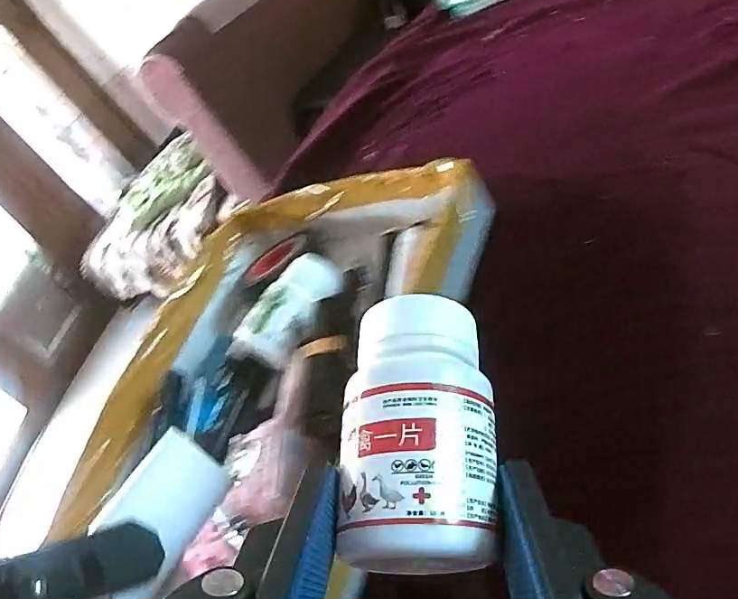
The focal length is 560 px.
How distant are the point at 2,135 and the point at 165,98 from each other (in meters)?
2.001

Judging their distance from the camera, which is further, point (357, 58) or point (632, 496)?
point (357, 58)

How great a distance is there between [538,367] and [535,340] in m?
0.014

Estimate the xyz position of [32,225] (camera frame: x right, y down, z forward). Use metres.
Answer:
(-1.897, -0.442, 2.715)

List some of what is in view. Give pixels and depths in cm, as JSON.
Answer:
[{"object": "charger", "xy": [176, 482], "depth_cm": 14.9}, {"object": "white pill bottle", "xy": [420, 441], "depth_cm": 10.6}]

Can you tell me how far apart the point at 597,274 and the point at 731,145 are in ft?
0.342

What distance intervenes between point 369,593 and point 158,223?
2.073 m

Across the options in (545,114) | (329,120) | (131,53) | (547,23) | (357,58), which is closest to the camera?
(545,114)

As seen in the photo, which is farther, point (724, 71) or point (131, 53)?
point (131, 53)

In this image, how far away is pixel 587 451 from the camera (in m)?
0.177

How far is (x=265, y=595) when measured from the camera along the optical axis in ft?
0.242

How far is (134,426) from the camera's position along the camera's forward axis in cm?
30.7

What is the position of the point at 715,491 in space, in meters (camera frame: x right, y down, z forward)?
(0.107, 0.058, 0.140)

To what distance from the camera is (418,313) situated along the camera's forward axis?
12.2 cm

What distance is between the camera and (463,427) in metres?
0.110

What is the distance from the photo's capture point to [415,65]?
1.703 feet

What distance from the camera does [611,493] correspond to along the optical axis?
0.162 meters

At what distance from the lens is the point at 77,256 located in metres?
2.887
